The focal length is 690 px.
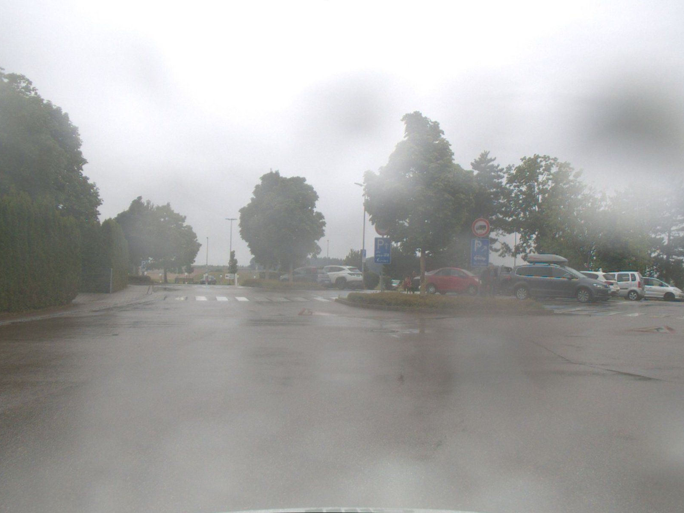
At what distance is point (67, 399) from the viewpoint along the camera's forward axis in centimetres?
735

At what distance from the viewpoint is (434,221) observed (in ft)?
78.2

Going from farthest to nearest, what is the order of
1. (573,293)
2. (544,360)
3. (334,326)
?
(573,293) > (334,326) > (544,360)

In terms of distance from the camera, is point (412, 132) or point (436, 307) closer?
point (436, 307)

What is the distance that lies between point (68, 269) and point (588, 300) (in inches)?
900

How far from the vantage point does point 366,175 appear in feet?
81.4

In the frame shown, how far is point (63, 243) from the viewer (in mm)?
21203

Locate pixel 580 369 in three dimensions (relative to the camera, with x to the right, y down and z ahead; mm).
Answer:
(3459, 1561, 10114)

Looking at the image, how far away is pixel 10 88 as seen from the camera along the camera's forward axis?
2577 cm

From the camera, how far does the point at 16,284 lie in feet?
60.1

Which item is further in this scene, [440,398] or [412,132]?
[412,132]

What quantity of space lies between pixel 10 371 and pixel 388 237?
1302cm

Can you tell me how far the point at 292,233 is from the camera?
4330 centimetres

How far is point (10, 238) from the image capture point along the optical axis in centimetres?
1796

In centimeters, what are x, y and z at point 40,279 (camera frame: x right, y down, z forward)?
(-871, 64, 1974)

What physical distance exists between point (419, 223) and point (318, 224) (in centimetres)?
1951

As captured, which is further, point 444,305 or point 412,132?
point 412,132

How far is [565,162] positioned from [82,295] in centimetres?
6358

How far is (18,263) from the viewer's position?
18439 millimetres

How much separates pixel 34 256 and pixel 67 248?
6.95 ft

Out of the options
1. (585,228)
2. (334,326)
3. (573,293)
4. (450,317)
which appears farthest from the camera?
(585,228)

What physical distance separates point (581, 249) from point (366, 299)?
50.7 metres

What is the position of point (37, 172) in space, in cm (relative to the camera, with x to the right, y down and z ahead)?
(-1181, -312, 2649)
